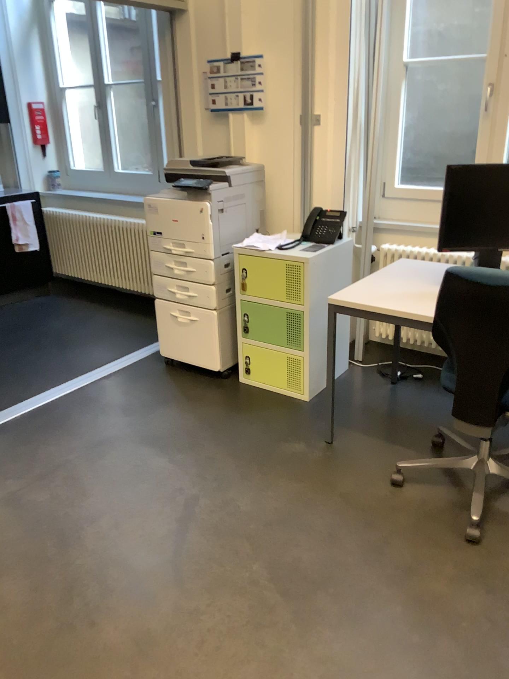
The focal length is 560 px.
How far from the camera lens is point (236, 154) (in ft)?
11.7

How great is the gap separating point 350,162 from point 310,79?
49cm

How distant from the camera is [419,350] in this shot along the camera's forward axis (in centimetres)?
364

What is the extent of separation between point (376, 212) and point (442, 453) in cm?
174

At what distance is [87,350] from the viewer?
3.83 meters

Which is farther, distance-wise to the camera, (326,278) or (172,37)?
(172,37)

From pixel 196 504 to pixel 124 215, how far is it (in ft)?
9.85

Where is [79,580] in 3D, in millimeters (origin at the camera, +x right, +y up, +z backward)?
(-593, -848, -1917)

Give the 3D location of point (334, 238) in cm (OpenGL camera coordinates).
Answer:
(44, 51, -306)

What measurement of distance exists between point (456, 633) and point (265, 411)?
58.7 inches

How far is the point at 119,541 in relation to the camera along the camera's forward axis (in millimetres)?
2096

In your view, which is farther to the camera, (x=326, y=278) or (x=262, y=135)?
(x=262, y=135)

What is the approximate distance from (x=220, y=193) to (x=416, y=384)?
1555 millimetres

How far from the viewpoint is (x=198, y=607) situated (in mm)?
1803

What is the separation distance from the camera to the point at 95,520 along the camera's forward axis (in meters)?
2.21

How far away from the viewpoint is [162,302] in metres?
3.38

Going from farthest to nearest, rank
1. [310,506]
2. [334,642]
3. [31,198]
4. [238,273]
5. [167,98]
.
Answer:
[31,198]
[167,98]
[238,273]
[310,506]
[334,642]

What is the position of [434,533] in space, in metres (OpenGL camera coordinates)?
(0.67, -0.75, -2.09)

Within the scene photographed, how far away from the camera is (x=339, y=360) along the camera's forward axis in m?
3.27

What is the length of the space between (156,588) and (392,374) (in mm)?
1978

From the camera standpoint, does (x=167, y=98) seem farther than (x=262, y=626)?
Yes

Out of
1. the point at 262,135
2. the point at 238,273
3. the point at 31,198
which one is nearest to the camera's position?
the point at 238,273

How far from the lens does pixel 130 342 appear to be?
393 cm
